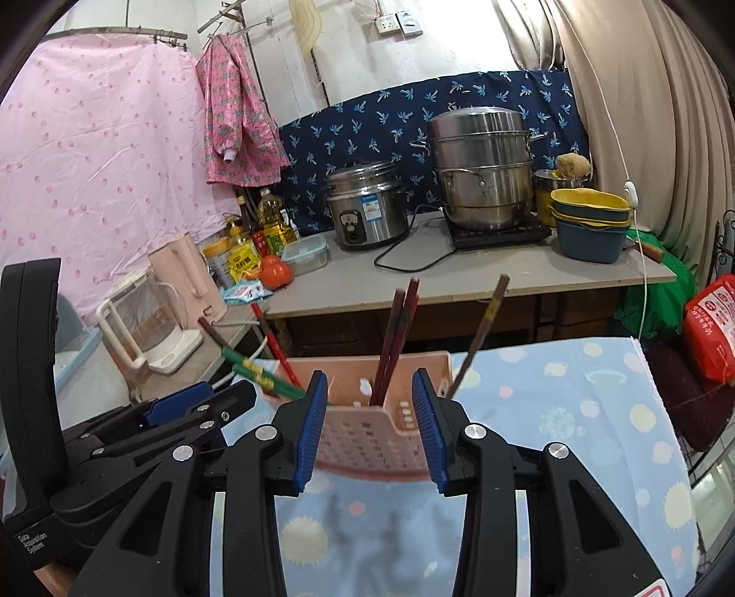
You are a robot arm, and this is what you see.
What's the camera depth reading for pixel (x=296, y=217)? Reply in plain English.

The distance from the camera to pixel (x=296, y=217) comes out to 47.9 in.

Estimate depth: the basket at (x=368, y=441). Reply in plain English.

The distance from the camera to the basket at (x=368, y=441) is 10.1 in.

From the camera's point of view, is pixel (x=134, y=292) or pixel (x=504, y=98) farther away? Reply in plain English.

Of pixel (x=504, y=98) and pixel (x=134, y=292), the one with the larger depth is pixel (x=504, y=98).

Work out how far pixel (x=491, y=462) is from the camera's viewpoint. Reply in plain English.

Pixel (x=491, y=462) appears at a camera distance of 2.5 in.

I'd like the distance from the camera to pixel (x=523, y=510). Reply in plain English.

The distance from the camera to pixel (x=523, y=510) comes out to 8.2 in.

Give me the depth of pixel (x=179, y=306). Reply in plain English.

From where the picture was taken, pixel (x=179, y=306) is about 23.1 in away.

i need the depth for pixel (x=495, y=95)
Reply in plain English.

Along the camera's viewing axis, pixel (x=495, y=95) is 28.4 in out.

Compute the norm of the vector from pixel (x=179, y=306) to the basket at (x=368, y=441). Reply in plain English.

The straight-line distance between pixel (x=179, y=306) and the basket at (x=368, y=441) is 23.1 in.

